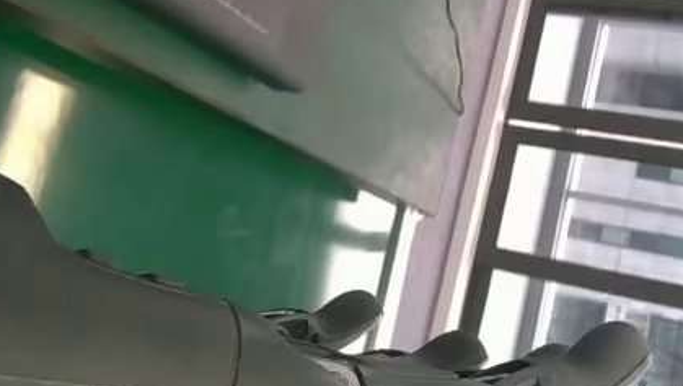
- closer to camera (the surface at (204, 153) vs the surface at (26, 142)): the surface at (26, 142)
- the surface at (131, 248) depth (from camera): 457 mm
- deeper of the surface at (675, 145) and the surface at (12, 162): the surface at (675, 145)
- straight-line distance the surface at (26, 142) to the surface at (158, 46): 82 mm
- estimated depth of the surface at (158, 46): 404 mm
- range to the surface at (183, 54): 419 mm
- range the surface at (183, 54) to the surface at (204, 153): 91 mm
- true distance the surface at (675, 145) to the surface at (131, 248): 2514 mm
